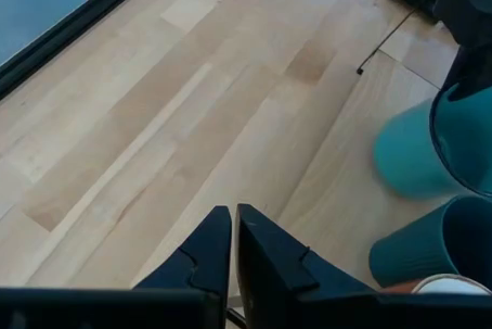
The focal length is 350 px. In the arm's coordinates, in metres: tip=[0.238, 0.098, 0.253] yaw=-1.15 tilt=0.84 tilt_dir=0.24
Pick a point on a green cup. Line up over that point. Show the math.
Green cup: at (466, 241)
Where the gripper would land: (158, 302)
Gap right in the image ≈ 0.256 m
Gap up in the image ≈ 0.044 m
Image right, in the arm's axes = (cos(yaw), sin(yaw)) = (cos(-1.15), sin(-1.15)) = (0.408, -0.913)
Image up, in the arm's axes = (-sin(yaw), cos(yaw)) = (0.913, 0.408)
Move = gap right × image right + gap up × image up = 0.256 × (0.408, -0.913) + 0.044 × (0.913, 0.408) = (0.145, -0.216) m
Target = tip + move = (0.238, 0.098) + (0.145, -0.216) = (0.383, -0.118) m
Distance to move = √(0.145² + (-0.216)²) = 0.260 m
Already lined up (within 0.02 m)? 0.260 ≥ 0.02, so no
